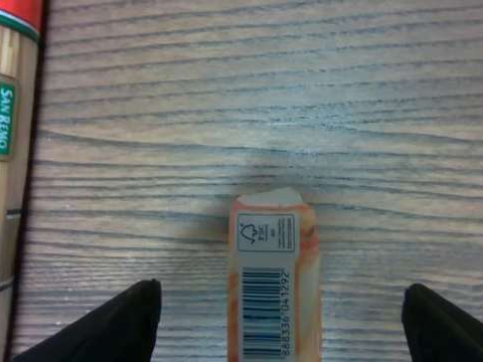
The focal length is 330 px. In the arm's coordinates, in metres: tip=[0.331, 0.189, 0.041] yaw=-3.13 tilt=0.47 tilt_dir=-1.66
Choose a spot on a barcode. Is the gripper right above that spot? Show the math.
Barcode: pixel (263, 280)
Spot straight below the gripper: (283, 299)
Gap right in the picture ≈ -0.006 m
Gap up in the picture ≈ 0.007 m
Picture right, in the arm's axes = (cos(yaw), sin(yaw)) = (cos(-3.13), sin(-3.13)) = (-1.000, -0.012)
Picture up, in the arm's axes = (-sin(yaw), cos(yaw)) = (0.012, -1.000)
Move = gap right * picture right + gap up * picture up = -0.006 * (-1.000, -0.012) + 0.007 * (0.012, -1.000) = (0.006, -0.007) m
New position = tip + move = (0.331, 0.189) + (0.006, -0.007) = (0.337, 0.182) m
Distance to move = sqrt(0.006^2 + (-0.007)^2) = 0.009 m
Lined up (within 0.02 m)? 0.009 < 0.02, so yes
